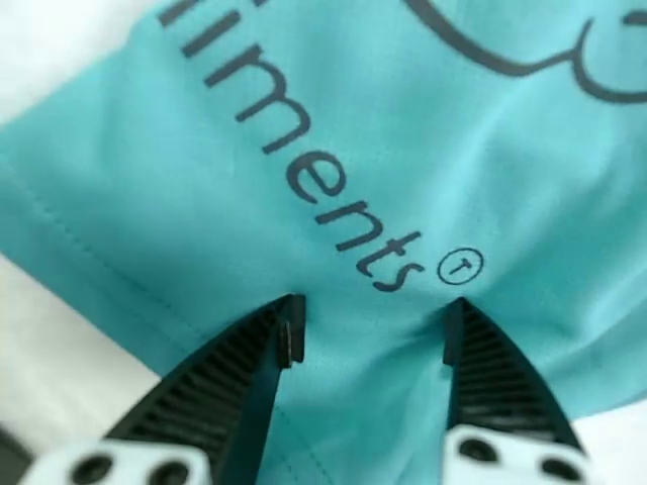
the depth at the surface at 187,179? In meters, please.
Estimated at 0.102 meters.

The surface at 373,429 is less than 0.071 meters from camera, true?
no

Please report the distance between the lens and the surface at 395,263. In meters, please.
0.116 meters, roughly.

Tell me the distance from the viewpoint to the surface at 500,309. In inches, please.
Around 5.0 inches.

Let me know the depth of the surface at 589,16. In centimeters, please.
Approximately 9.0 centimeters.

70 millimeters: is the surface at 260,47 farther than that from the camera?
yes

